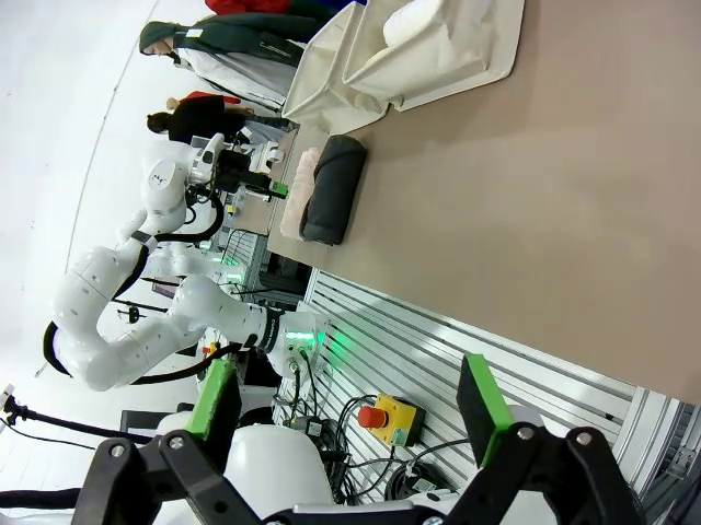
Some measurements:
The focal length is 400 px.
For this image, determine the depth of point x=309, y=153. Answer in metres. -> Roughly 0.88 m from the viewpoint.
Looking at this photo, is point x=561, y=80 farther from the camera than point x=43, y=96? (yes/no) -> no
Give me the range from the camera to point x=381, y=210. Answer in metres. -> About 0.65 m.
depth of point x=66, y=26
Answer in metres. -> Close to 2.99 m.
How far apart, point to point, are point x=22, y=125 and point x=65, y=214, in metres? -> About 1.15 m, straight-line.
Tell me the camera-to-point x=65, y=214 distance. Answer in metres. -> Its depth is about 3.30 m.
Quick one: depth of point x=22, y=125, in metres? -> About 2.94 m.
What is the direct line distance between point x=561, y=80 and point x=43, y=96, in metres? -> Approximately 4.68 m.
